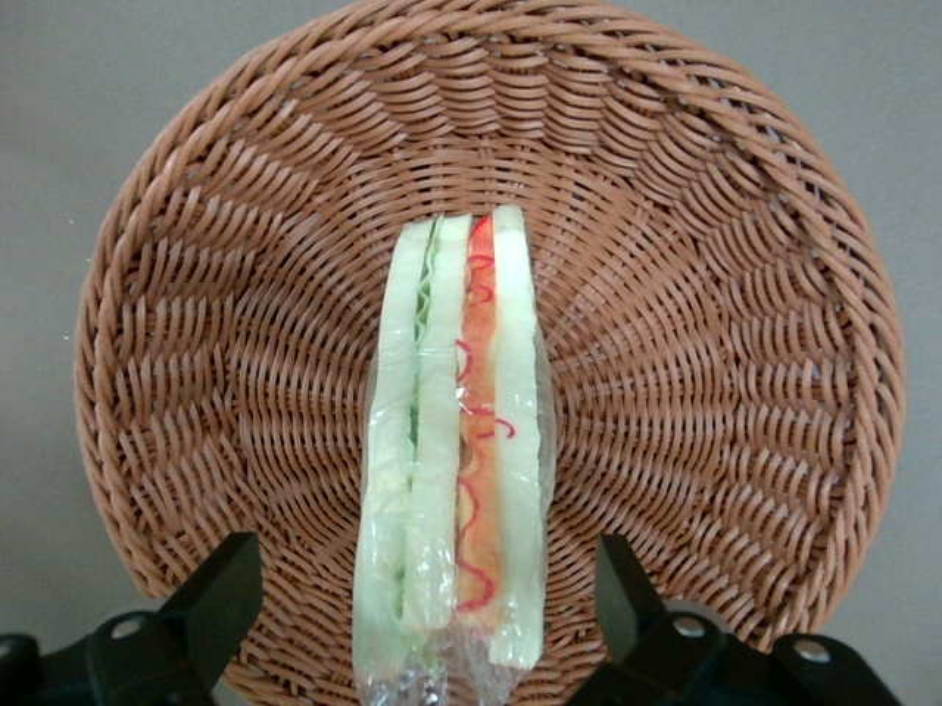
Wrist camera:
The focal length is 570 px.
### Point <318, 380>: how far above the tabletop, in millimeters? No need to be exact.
15

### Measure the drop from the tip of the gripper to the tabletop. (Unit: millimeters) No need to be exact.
100

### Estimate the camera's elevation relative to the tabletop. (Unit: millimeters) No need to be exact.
248

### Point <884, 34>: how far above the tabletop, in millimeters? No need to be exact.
0

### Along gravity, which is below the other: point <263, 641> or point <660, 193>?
point <660, 193>

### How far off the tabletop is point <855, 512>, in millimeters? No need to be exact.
63

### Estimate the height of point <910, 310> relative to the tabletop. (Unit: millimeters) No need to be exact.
0

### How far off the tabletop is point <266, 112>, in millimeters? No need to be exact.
50

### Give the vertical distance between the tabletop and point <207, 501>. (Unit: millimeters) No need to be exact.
28

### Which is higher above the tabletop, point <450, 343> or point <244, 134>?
point <450, 343>

